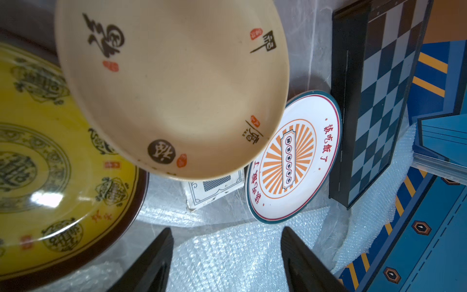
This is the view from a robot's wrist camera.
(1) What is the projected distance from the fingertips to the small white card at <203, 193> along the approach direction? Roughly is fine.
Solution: 5 cm.
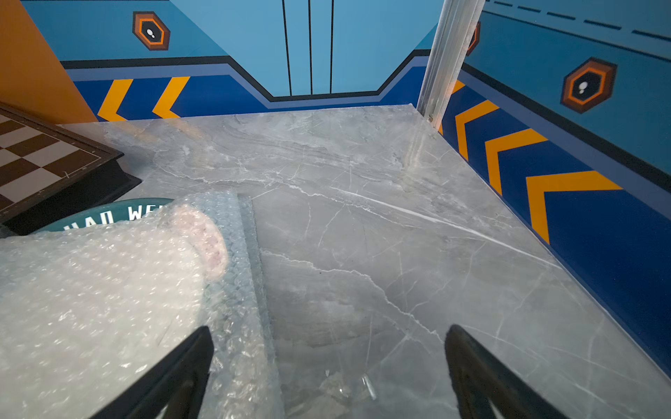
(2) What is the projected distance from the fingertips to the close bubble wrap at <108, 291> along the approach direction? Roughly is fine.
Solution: 5 cm.
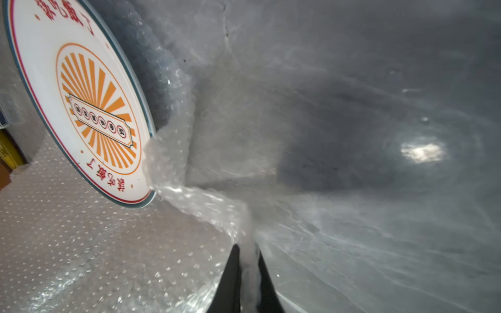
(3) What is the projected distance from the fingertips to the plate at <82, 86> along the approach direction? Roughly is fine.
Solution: 11 cm.
